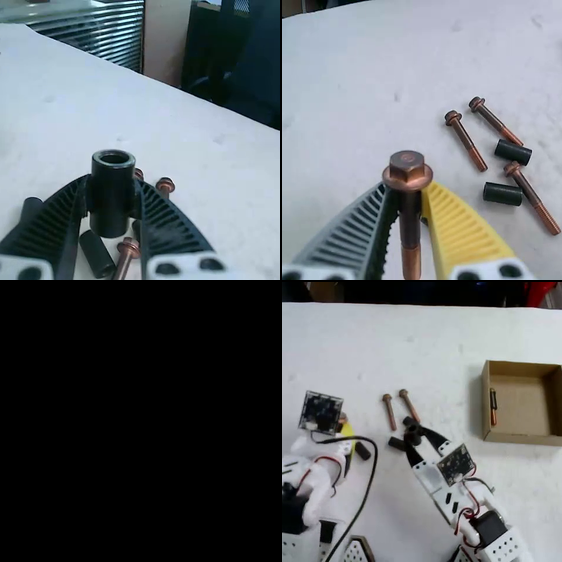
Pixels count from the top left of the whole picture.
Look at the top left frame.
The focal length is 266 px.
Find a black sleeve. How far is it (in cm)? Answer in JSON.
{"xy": [112, 206], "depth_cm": 12.2}
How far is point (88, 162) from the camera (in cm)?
30.2
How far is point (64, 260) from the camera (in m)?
0.09
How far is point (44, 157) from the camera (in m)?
0.30
